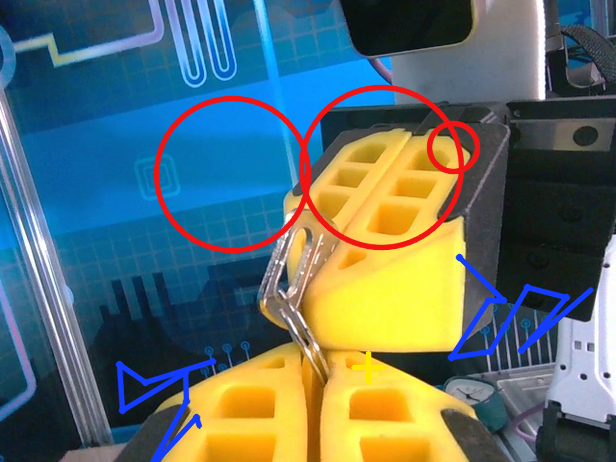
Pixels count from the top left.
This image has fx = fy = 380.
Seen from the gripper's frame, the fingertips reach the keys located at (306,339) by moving 0.001 metres to the left, 0.016 metres up and 0.007 metres back.
